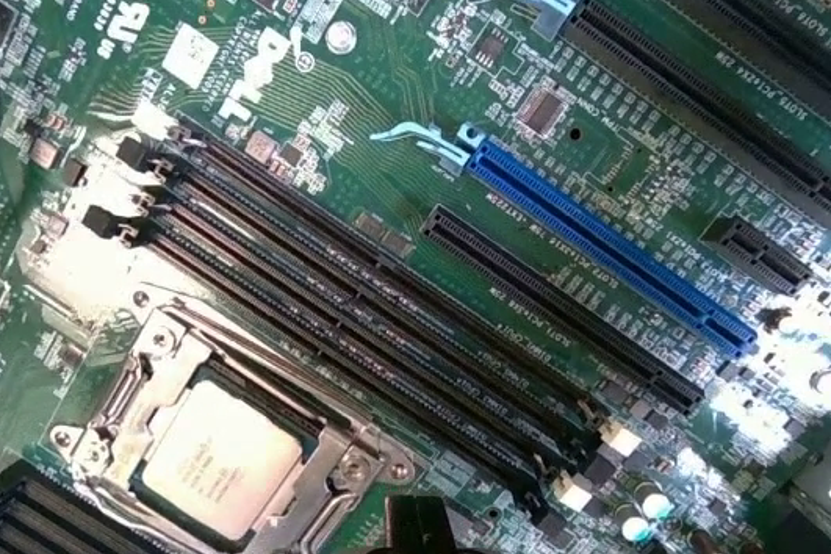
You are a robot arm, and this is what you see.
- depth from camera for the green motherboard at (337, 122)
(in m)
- Approximately 0.166m.
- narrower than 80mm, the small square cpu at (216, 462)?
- yes
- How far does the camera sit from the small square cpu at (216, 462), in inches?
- Approximately 7.3in.
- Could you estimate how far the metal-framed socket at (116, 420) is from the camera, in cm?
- Approximately 18.9cm.
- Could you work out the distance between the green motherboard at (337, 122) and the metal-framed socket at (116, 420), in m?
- The distance is about 0.111m.
